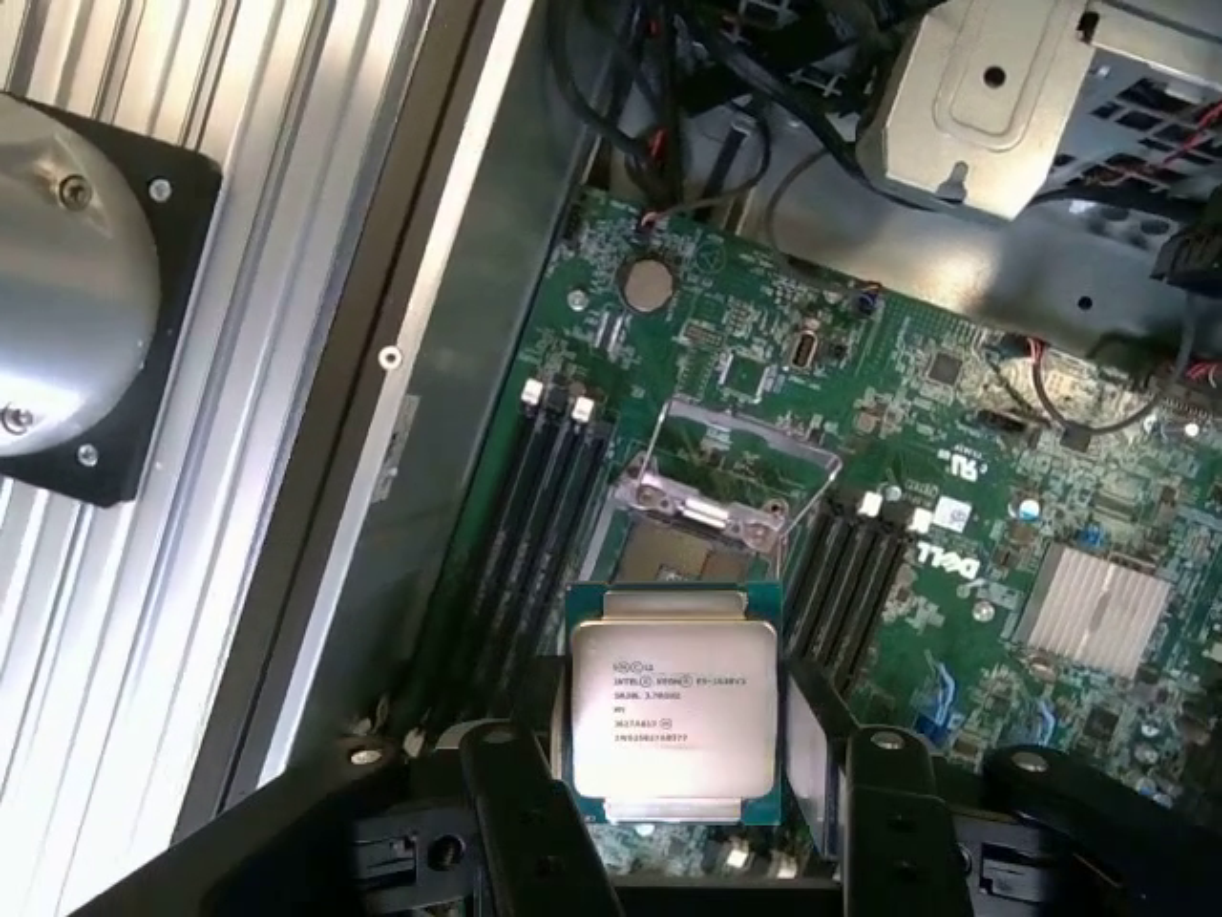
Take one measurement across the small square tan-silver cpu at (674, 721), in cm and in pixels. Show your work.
Real size: about 3.3 cm
Edge pixels: (674, 621), (674, 797)
Apparent size = 797 - 621 = 176 px
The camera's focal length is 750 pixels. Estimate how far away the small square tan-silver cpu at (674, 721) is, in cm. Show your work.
Distance = focal length * real size / apparent size = 750 * 3.3 / 176 = 14.1 cm
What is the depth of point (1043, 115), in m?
0.208
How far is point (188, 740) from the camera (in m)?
0.345
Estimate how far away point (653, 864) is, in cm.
31.3
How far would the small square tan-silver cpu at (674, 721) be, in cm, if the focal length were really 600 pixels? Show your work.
Distance = focal length * real size / apparent size = 600 * 3.3 / 176 = 11.2 cm
